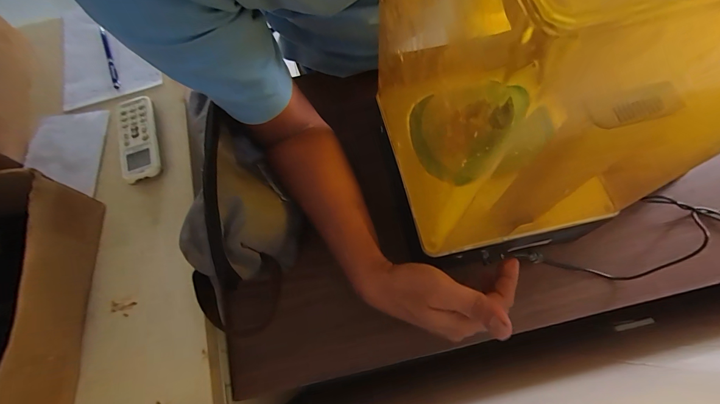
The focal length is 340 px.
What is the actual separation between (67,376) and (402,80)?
1.600ft

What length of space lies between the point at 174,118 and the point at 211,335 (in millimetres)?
314

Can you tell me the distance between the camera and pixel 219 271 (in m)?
0.35

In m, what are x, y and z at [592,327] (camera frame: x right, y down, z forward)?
(0.478, 0.259, 0.699)

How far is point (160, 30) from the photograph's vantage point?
0.27 m

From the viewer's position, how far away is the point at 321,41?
1.542ft

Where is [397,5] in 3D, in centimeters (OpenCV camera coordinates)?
(3.5, -18.2, 31.4)

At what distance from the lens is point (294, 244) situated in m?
0.43

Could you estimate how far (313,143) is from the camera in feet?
1.39

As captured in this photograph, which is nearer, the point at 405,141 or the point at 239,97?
the point at 239,97

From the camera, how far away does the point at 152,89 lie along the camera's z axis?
0.52 metres

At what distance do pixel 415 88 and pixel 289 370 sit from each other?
0.38 m

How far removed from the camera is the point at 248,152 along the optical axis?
0.47 m

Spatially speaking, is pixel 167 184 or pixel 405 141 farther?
pixel 167 184

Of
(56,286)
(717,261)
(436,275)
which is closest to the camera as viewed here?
(436,275)

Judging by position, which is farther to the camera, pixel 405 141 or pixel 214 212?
pixel 405 141

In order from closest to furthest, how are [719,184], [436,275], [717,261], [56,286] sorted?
[436,275]
[56,286]
[717,261]
[719,184]

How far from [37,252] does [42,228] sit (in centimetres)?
2.8

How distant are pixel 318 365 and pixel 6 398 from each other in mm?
299

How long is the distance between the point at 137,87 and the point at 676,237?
0.78 metres

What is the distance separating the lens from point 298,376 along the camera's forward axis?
0.43 metres

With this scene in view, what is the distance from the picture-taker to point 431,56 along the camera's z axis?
1.279ft

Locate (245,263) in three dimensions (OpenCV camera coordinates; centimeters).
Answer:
(-12.3, 6.6, 36.7)
